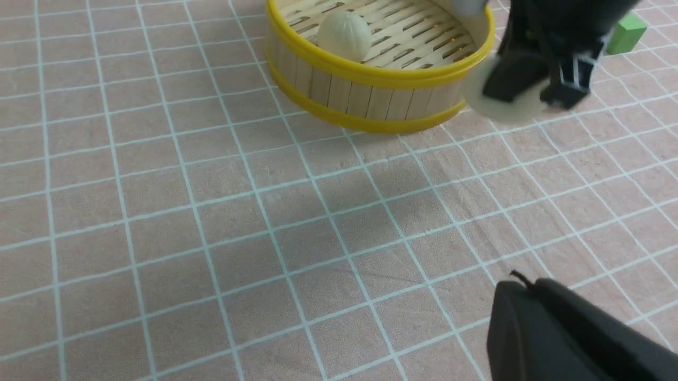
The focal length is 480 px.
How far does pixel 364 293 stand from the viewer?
13.59 inches

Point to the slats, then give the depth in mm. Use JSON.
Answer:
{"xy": [406, 37], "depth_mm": 494}

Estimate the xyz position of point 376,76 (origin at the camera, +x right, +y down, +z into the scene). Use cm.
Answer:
(2.9, -10.1, 40.0)

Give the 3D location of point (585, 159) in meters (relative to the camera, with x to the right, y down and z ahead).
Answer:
(0.245, -0.037, 0.485)

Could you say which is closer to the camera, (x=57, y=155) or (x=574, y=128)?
(x=57, y=155)

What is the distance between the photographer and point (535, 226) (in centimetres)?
41.4

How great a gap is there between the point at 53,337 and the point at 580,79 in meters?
0.347

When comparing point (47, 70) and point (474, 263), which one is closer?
point (474, 263)

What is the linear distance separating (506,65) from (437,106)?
131 millimetres

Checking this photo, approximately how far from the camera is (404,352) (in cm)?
32.2

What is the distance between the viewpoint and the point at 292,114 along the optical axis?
0.452 m

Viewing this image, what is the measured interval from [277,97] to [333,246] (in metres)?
0.177

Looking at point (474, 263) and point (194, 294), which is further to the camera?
point (474, 263)

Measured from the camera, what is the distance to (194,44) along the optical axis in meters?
0.499

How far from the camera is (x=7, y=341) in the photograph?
28.8cm

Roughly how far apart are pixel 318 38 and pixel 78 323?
302 mm

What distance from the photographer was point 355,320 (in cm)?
33.0

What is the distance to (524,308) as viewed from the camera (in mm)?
100
